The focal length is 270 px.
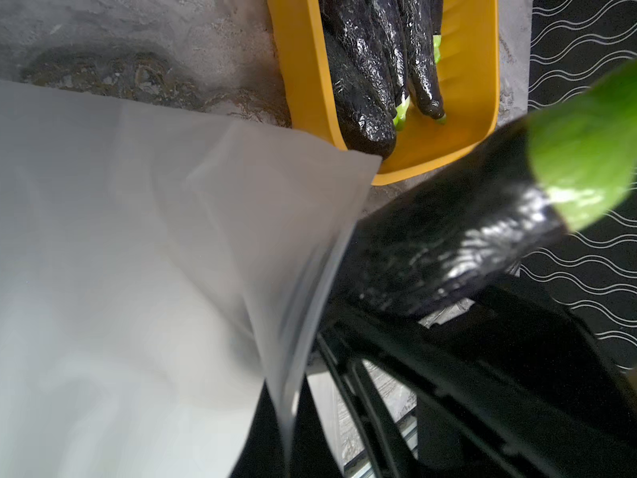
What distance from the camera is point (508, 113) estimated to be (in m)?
0.508

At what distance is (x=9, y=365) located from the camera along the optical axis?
11.5 centimetres

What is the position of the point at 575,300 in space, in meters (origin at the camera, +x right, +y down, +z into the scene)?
(0.501, 0.112, 0.597)

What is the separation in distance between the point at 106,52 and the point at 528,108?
0.745m

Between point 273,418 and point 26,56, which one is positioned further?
point 26,56

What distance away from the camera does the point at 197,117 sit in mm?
177

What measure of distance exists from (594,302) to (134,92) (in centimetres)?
78.7

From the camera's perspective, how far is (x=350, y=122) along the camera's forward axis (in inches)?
9.26

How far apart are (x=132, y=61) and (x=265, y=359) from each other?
184mm

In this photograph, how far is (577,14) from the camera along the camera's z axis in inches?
20.80

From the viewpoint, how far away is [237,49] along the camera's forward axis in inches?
7.46

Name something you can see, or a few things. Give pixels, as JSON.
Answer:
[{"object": "eggplant", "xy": [449, 248]}]

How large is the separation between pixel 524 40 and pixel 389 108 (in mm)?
455

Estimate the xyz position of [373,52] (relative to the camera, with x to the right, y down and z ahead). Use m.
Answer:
(0.046, -0.150, 0.229)

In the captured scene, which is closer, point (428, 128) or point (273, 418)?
point (273, 418)

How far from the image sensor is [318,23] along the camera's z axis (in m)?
0.168

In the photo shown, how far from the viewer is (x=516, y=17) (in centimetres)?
48.6

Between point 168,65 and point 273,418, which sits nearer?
point 273,418
